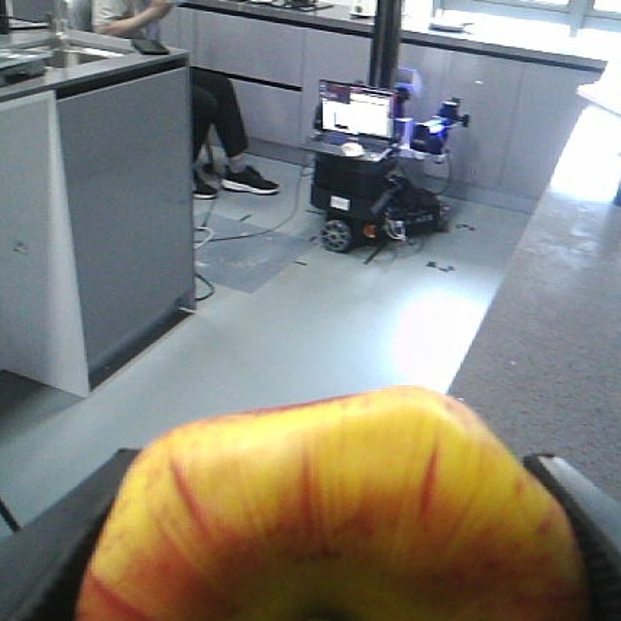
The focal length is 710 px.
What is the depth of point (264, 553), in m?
0.084
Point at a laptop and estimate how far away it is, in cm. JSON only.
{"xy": [353, 112], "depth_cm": 316.2}
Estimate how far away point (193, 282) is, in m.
2.659
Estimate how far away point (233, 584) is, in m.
0.085
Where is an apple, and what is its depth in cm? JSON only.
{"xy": [358, 543], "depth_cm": 8.5}
